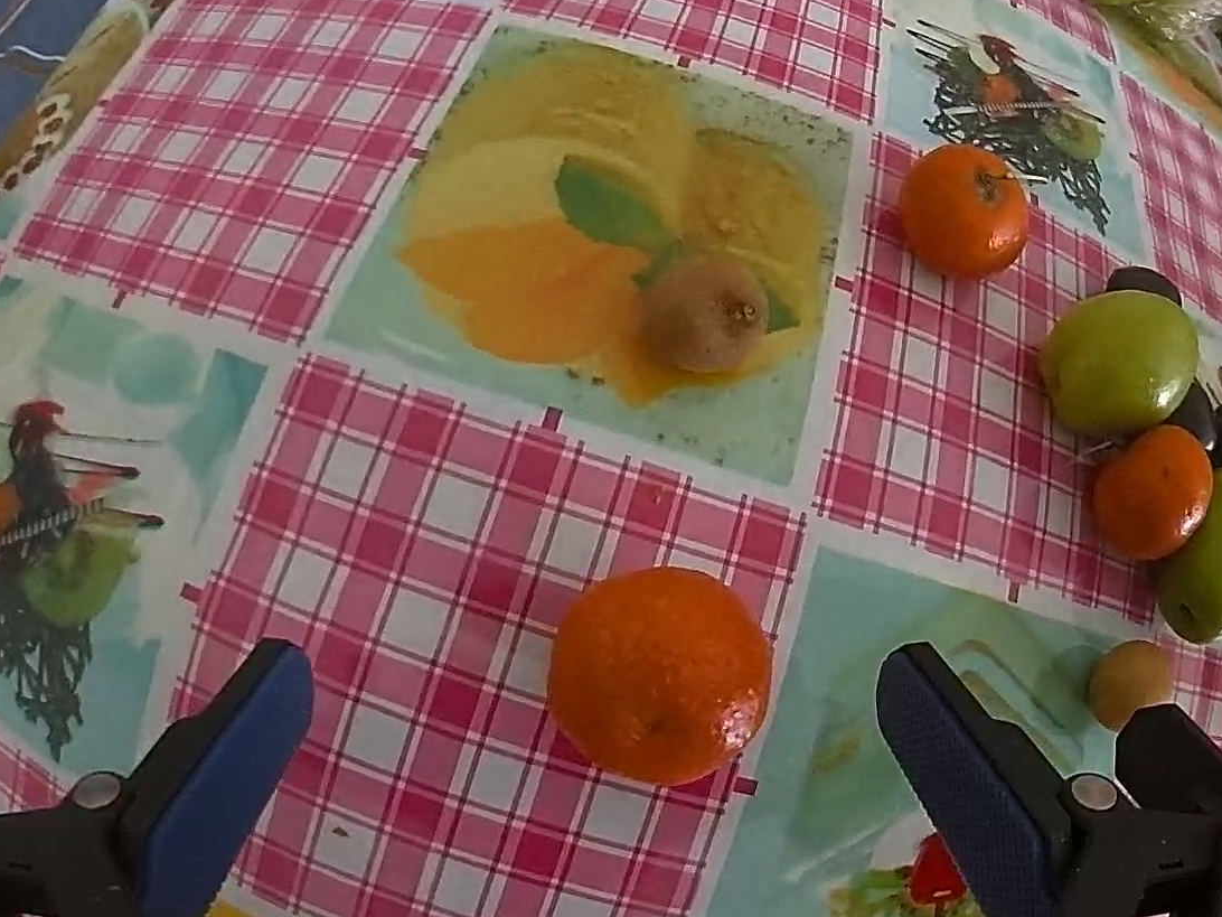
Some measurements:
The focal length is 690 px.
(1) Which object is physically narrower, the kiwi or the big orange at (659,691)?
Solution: kiwi
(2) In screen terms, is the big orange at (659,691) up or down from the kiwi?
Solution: down
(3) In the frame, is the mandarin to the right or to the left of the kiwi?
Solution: right
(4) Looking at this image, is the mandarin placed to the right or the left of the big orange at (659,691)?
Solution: right
